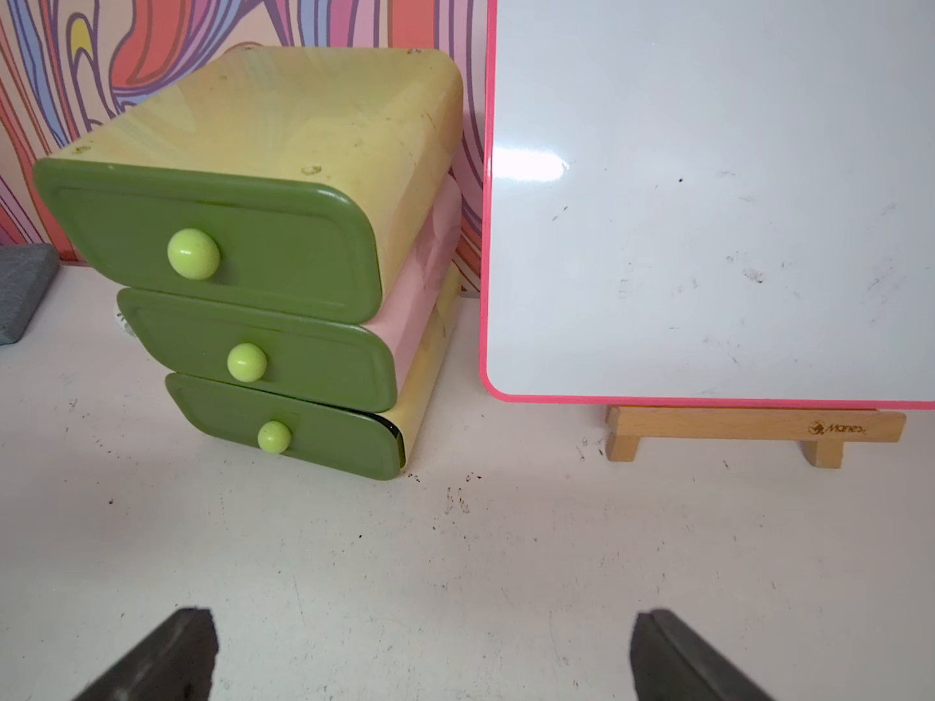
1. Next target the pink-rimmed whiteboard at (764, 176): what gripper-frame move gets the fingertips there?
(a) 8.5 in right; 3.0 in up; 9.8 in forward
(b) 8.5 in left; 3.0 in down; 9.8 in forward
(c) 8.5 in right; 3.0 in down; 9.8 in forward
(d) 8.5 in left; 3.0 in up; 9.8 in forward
a
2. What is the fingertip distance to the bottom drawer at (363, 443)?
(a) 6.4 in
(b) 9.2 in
b
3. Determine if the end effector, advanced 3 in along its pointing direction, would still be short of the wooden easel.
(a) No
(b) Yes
b
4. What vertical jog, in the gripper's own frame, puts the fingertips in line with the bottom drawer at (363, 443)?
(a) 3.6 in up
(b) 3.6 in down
b
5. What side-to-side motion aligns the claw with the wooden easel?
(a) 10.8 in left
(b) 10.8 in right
b
